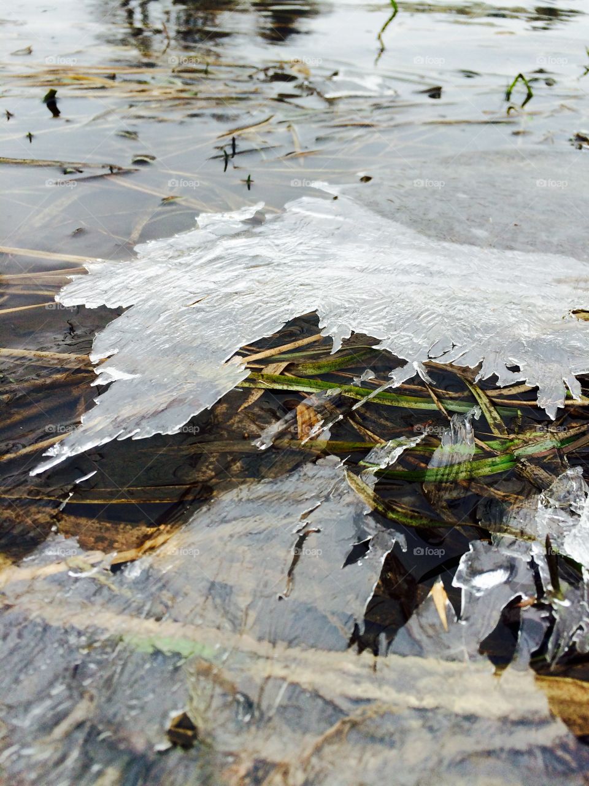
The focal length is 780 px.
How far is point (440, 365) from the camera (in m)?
0.537
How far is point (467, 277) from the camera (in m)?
0.607
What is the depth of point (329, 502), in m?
0.439
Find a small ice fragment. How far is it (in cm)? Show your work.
Location: (386, 456)
Endpoints: (359, 476), (423, 434)
Apparent size = √((423 − 359)² + (476 − 434)²) = 77 px
Actual size ≈ 4.5 cm
Distance from the camera = focal length × actual size / apparent size = 780 × 4.5 / 77 = 45.6 cm
